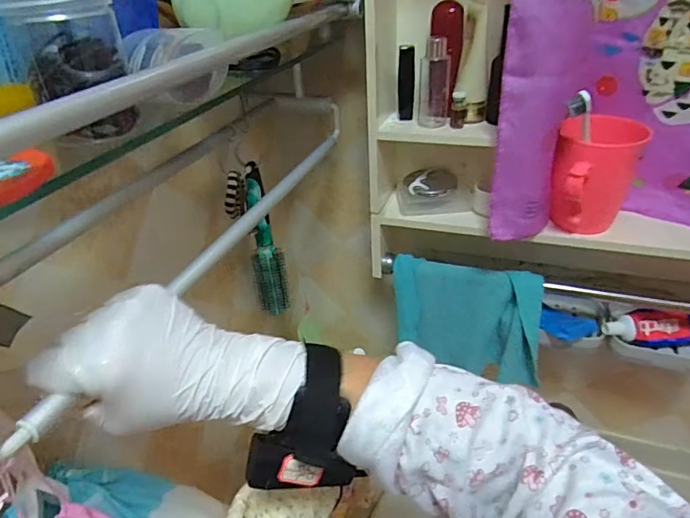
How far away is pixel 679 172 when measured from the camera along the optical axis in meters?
0.551

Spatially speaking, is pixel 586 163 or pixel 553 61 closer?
pixel 553 61

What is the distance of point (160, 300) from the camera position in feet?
0.932

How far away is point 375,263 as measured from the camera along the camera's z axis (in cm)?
65.8

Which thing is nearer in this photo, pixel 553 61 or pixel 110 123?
pixel 110 123

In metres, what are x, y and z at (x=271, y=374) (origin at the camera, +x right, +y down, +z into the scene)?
(-0.045, 0.070, 0.287)

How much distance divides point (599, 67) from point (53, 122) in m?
0.527

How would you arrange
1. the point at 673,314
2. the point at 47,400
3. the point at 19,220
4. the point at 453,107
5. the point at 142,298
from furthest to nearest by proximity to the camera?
1. the point at 673,314
2. the point at 453,107
3. the point at 19,220
4. the point at 142,298
5. the point at 47,400

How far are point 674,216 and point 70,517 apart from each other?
66.4 centimetres

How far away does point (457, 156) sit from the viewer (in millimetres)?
624

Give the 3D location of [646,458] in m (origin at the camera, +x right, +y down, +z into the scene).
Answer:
(0.510, 0.338, 0.822)

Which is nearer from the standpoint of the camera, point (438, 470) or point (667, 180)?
point (438, 470)

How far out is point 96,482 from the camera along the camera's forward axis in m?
0.359

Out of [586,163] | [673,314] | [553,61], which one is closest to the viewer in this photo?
[553,61]

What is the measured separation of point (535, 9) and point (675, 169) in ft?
0.920

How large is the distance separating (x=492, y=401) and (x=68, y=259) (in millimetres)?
338

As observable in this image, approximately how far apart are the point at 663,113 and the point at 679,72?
4.6cm

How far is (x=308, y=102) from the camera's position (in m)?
0.585

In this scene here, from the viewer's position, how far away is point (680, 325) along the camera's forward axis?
0.596 metres

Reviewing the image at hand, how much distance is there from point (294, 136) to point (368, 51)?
0.209 meters

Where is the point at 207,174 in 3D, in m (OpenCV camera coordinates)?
(-0.162, -0.100, 0.547)

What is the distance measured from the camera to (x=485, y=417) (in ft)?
0.970

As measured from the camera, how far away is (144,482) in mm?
415
